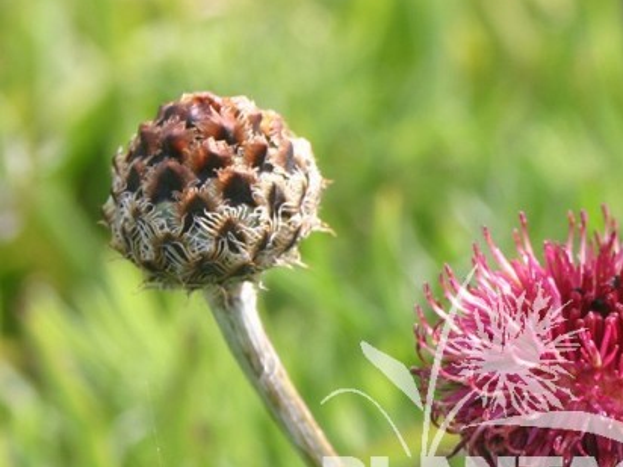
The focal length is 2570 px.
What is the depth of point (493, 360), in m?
0.314
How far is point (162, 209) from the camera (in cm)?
30.7
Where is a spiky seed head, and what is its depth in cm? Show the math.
Location: (212, 194)
Edges: (105, 221), (315, 165)
Apparent size = sqrt((315 - 105)^2 + (221 - 165)^2) = 217 px
Physical size ≈ 2.6 cm
Distance from the camera = focal length * physical size / apparent size = 2570 * 2.6 / 217 = 30.8 cm
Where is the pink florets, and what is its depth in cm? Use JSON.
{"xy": [602, 380], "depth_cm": 31.4}
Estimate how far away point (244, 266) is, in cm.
31.1
